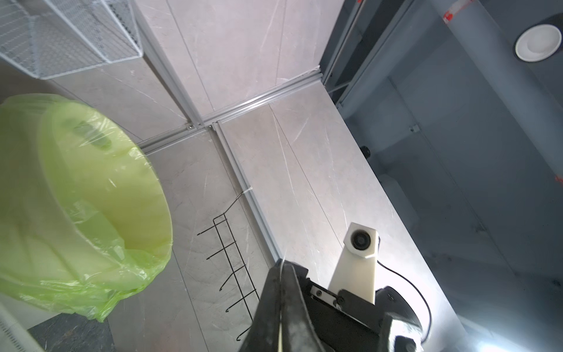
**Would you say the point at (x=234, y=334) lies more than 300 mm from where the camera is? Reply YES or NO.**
YES.

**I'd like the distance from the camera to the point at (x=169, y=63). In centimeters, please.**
45.3 cm.

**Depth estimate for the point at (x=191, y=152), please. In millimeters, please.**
723 mm.

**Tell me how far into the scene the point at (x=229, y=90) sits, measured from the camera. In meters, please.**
0.666 m.

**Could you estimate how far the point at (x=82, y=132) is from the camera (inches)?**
12.6 in.

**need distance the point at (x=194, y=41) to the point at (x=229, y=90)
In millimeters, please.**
219 mm.

